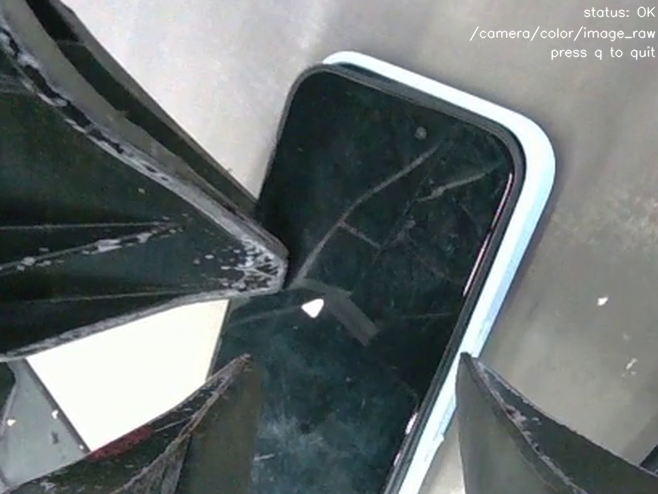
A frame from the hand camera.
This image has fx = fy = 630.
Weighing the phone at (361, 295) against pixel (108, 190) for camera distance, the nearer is pixel (108, 190).
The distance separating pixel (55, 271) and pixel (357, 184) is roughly 7.5 cm.
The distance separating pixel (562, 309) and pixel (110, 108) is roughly 11.1 cm.
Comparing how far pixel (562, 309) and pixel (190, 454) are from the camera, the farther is pixel (562, 309).
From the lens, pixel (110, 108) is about 13.3 cm away.
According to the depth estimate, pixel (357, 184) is 16.6 cm from the camera.
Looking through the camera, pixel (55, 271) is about 14.8 cm away.
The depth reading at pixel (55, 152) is 13.0 cm.
